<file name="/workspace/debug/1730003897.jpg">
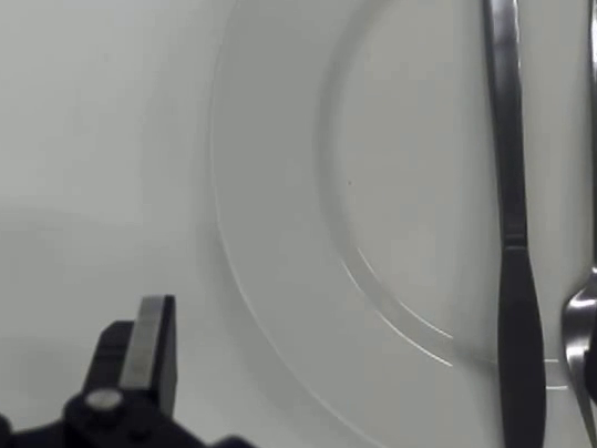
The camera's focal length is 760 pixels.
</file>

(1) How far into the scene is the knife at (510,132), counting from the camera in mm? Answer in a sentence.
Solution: In this image, the depth of the knife at (510,132) is roughly 289mm.
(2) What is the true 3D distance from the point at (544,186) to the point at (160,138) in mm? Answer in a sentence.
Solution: The actual distance between the point at (544,186) and the point at (160,138) is close to 147mm.
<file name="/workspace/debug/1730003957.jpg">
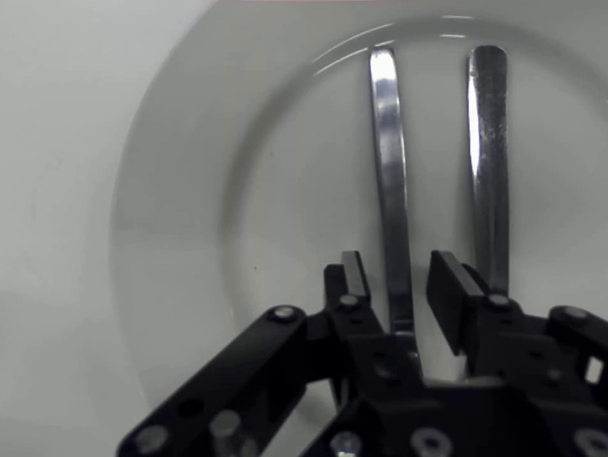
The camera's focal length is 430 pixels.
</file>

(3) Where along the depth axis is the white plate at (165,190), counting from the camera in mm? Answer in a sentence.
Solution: In camera coordinates, the white plate at (165,190) has a depth of 176mm.
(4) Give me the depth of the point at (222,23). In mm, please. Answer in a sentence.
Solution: The range from the camera to the point at (222,23) is 176mm.
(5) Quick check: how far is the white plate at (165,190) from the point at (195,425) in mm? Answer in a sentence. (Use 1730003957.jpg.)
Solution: Going straight from the white plate at (165,190) to the point at (195,425) covers 115mm.
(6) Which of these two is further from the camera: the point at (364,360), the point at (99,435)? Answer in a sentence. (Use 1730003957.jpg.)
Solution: When the point at (364,360) and the point at (99,435) are compared by camera distance, the farther is the point at (99,435).
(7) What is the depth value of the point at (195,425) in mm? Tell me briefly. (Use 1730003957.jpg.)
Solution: The point at (195,425) is at a depth of 81mm.
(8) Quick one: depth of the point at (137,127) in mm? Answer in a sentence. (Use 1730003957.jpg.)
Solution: Relative to the camera, the point at (137,127) sits at a depth of 175mm.
